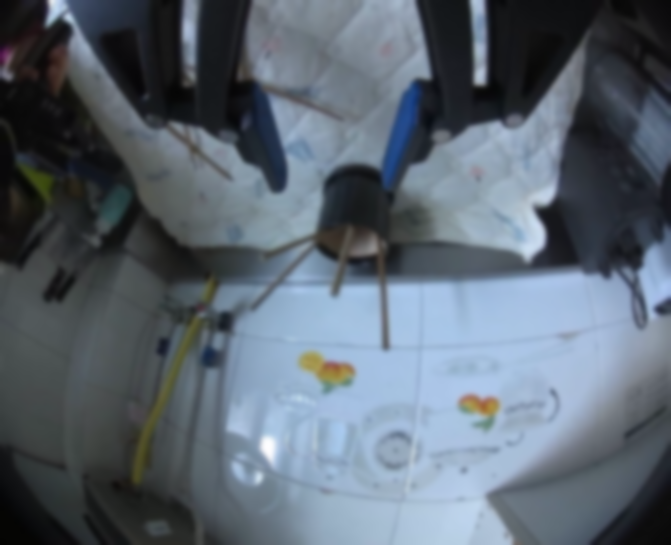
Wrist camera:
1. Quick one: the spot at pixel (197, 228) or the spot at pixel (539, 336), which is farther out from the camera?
the spot at pixel (197, 228)
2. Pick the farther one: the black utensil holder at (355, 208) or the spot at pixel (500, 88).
the black utensil holder at (355, 208)
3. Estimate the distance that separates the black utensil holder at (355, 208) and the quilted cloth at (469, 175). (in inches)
7.3 inches
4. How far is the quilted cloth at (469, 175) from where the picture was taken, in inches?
13.3 inches
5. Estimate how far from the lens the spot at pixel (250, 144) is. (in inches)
3.2 inches
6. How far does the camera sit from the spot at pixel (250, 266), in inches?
20.3 inches
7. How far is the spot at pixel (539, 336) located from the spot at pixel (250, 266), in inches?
21.7 inches
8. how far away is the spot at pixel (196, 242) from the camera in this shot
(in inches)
22.6 inches
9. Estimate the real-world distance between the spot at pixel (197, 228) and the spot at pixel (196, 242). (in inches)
1.9 inches
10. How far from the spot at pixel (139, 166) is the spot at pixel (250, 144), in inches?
19.9 inches
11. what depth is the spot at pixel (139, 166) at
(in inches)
15.5 inches
